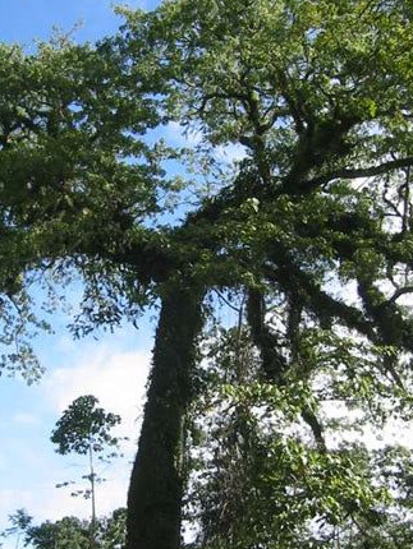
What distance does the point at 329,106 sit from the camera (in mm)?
12742

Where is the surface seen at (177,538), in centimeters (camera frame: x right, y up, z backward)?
(-42, -380, -987)

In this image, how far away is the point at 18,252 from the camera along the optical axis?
413 inches

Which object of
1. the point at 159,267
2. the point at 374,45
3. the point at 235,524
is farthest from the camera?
the point at 159,267

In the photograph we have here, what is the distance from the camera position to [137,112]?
40.7ft

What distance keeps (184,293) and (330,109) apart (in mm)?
4371

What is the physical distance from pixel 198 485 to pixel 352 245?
206 inches

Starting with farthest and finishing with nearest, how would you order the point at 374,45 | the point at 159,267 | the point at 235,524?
the point at 159,267
the point at 374,45
the point at 235,524

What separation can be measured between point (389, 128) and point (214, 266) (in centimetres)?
449

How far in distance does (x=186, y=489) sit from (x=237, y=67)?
24.9 ft

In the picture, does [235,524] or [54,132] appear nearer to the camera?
[235,524]

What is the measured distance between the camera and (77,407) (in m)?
13.1

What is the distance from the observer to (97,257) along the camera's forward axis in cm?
1324

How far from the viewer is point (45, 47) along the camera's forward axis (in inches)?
542

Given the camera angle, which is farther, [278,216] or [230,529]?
[278,216]

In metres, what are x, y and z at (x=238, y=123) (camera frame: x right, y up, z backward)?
(0.65, 3.09, -14.25)

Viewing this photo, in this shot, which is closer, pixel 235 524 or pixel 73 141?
pixel 235 524

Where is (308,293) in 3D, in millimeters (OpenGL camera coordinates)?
(1899, -347, -13003)

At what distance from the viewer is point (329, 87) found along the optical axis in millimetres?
12432

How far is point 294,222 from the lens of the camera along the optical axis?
1112 centimetres

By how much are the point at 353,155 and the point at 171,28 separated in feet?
13.8

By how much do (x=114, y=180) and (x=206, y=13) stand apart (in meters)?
3.69

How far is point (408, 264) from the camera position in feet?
40.4
